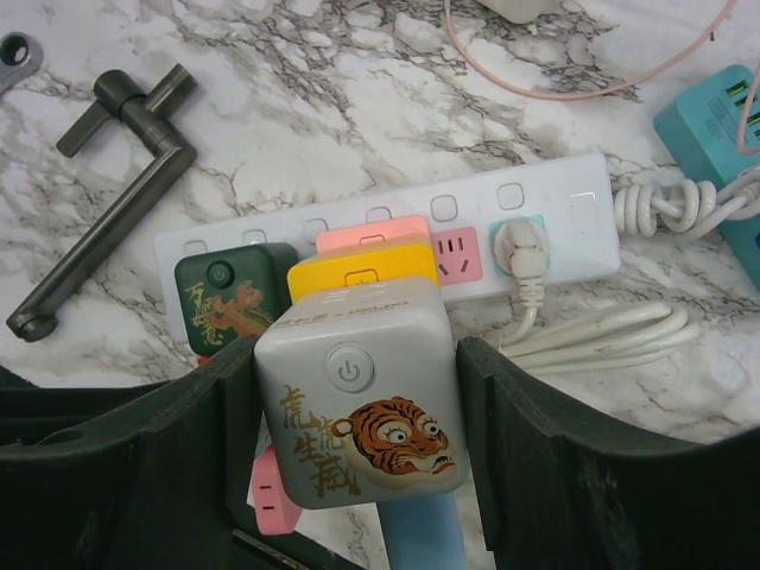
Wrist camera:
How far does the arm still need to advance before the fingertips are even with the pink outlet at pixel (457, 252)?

Around 126 mm.

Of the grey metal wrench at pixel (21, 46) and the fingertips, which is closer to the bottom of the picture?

The fingertips.

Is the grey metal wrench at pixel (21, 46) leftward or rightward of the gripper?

Left.

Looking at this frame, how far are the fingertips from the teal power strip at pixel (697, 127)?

Around 272 mm.

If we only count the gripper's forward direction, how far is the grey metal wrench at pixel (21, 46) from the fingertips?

Around 322 mm.

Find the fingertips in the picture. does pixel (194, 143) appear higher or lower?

Higher.

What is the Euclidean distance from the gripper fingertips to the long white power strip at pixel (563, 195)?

Around 196 mm.

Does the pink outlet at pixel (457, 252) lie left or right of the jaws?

Right.

